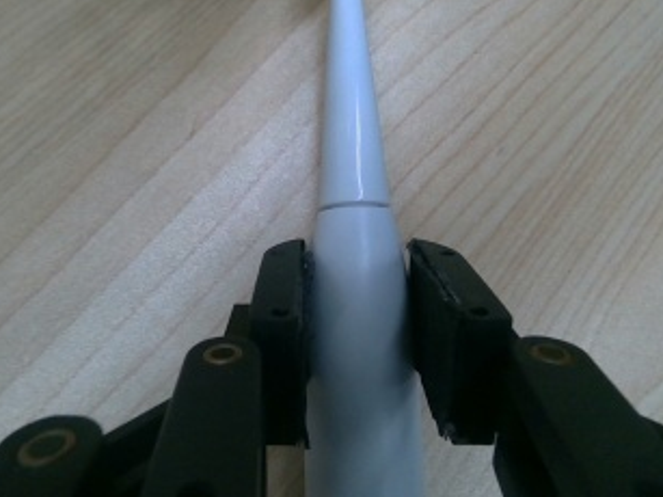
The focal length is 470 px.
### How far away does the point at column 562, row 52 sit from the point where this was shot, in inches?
Looks like 5.0in.

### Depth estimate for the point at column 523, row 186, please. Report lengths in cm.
Looks like 12.2cm.

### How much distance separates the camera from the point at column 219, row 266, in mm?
Roughly 110mm from the viewpoint.

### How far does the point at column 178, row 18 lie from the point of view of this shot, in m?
About 0.114m.

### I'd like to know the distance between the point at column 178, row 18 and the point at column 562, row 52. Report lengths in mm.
About 100mm, straight-line.

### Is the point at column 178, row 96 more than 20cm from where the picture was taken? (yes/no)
no

